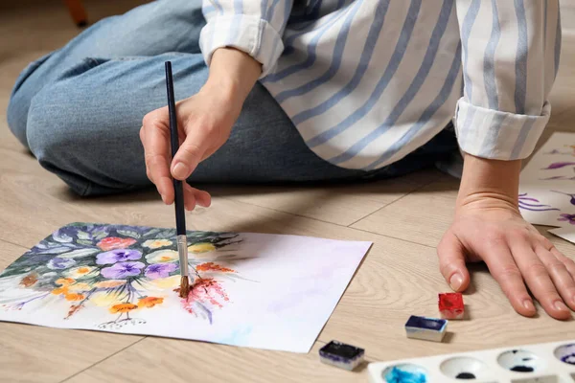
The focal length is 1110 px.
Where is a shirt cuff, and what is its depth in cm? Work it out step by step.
Location: (498, 131)
Opposite edges: (455, 128), (540, 134)
Apparent size = √((540 − 455)² + (134 − 128)²) = 85 px
Physical size ≈ 8.3 cm
Distance = focal length × physical size / apparent size = 1110 × 8.3 / 85 = 108.4 cm
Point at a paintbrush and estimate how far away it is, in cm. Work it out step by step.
Location: (177, 190)
Opposite edges: (168, 61), (185, 297)
Apparent size = √((185 − 168)² + (297 − 61)²) = 237 px
Physical size ≈ 22.4 cm
Distance = focal length × physical size / apparent size = 1110 × 22.4 / 237 = 104.9 cm
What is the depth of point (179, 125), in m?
1.119
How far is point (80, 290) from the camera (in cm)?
105.6
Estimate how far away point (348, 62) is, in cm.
127.8
